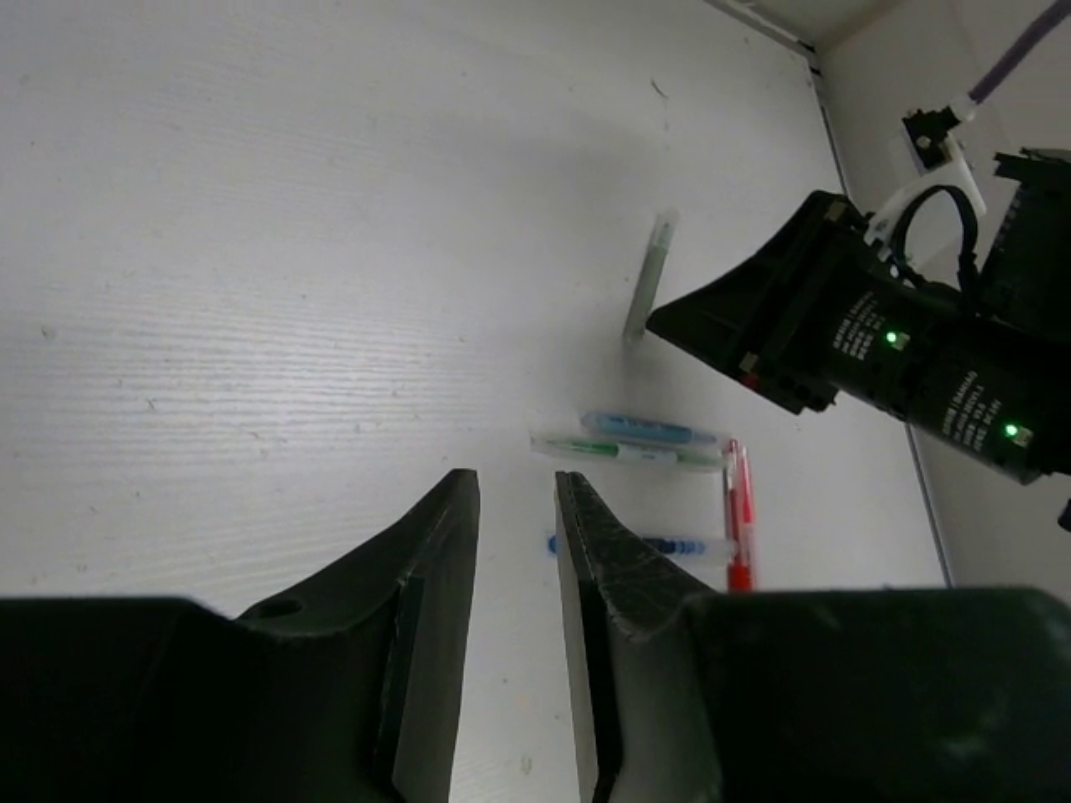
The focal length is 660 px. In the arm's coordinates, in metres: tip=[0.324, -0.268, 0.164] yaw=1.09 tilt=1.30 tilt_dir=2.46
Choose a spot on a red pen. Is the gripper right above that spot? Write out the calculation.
Red pen: pixel (738, 472)
Going straight down, the gripper lands at: (307, 553)
Gap right in the picture ~ 0.277 m
Gap up in the picture ~ 0.074 m
Picture right, in the arm's axes = (cos(yaw), sin(yaw)) = (cos(1.09), sin(1.09)) = (0.462, 0.887)
Picture up, in the arm's axes = (-sin(yaw), cos(yaw)) = (-0.887, 0.462)
Move = gap right * picture right + gap up * picture up = 0.277 * (0.462, 0.887) + 0.074 * (-0.887, 0.462) = (0.062, 0.280) m
New position = tip + move = (0.324, -0.268) + (0.062, 0.280) = (0.386, 0.012) m
Length of the move = sqrt(0.062**2 + 0.280**2) = 0.287 m
Lined up (within 0.02 m)? 0.287 >= 0.02, so no
